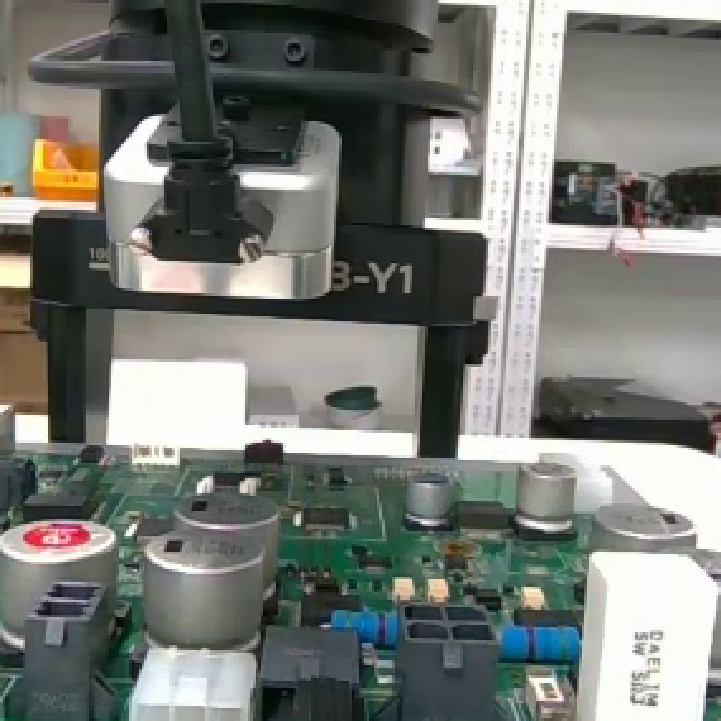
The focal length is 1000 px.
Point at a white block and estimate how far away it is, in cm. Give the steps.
Position in the image: (643, 669)
Endpoints: (583, 654), (707, 664)
Span in pixels = sqrt((707 - 583)^2 + (664 - 654)^2) = 124 px
Real span ≈ 1.7 cm
Distance from the camera = focal length * real span / span in pixels = 1000 * 1.7 / 124 = 13.7 cm
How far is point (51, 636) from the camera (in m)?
0.135
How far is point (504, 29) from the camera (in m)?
2.374
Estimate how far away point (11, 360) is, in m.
2.462
